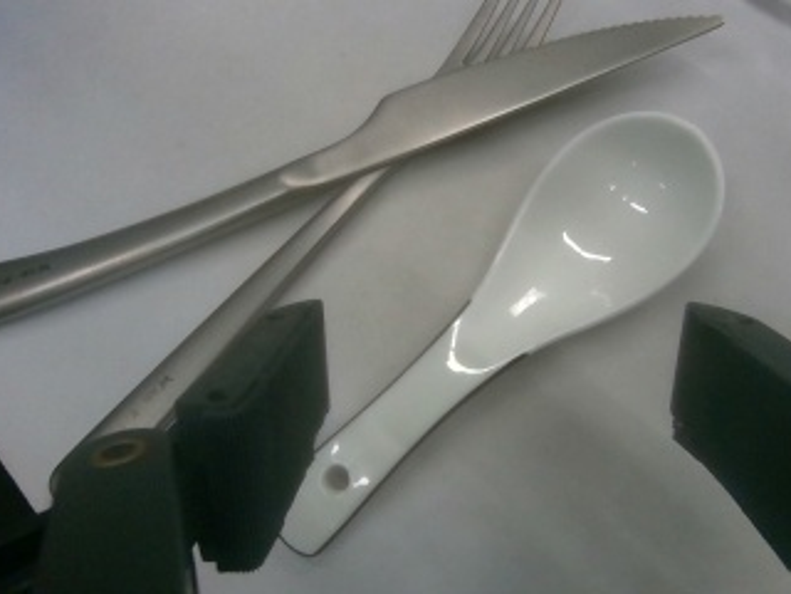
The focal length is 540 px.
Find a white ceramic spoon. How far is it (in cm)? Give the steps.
Location: (621, 206)
Edges: (288, 543), (699, 132)
Span in pixels = sqrt((699 - 288)^2 + (543 - 132)^2) = 581 px
True span: about 13.5 cm
Depth = focal length * true span / span in pixels = 540 * 13.5 / 581 = 12.5 cm
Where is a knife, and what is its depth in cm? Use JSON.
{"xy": [461, 102], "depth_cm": 14.9}
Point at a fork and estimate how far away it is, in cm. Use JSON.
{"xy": [507, 28], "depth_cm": 16.9}
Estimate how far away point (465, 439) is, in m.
0.130
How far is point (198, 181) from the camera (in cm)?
15.6
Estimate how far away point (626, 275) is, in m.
0.128
